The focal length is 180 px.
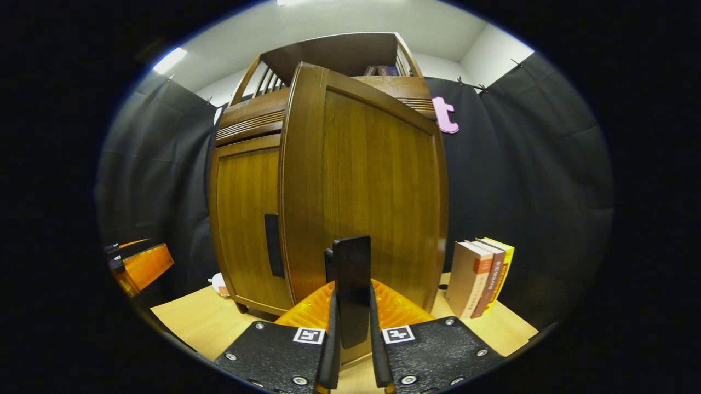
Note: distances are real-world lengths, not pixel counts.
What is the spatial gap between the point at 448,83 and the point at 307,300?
1.35 metres

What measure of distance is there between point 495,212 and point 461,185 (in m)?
0.27

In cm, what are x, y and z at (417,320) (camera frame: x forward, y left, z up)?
(7.5, -3.9, -8.0)

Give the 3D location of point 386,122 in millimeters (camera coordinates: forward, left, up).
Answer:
(218, -49, 125)

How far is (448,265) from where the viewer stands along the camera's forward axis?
721 mm

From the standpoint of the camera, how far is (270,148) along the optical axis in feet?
1.12

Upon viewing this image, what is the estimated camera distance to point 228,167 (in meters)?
0.35

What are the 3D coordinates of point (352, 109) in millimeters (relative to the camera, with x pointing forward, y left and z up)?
(186, -2, 127)

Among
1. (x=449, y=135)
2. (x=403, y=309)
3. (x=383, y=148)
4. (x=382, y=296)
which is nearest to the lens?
(x=403, y=309)

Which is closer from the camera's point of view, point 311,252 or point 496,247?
point 311,252

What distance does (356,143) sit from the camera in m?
0.19

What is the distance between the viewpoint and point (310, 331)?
0.07 m

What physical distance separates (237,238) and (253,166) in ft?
0.67

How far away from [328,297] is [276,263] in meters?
0.23

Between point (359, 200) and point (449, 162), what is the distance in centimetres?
75.7

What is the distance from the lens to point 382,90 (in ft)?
0.99

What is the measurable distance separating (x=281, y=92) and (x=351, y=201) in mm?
395

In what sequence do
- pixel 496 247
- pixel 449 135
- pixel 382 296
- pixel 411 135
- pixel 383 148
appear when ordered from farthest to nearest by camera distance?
pixel 449 135 > pixel 496 247 > pixel 411 135 > pixel 383 148 > pixel 382 296

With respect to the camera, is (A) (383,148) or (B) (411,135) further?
(B) (411,135)

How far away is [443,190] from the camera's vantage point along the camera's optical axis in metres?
0.30

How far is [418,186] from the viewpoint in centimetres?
26.0

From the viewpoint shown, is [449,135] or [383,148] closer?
[383,148]

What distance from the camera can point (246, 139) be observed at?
1.165 ft
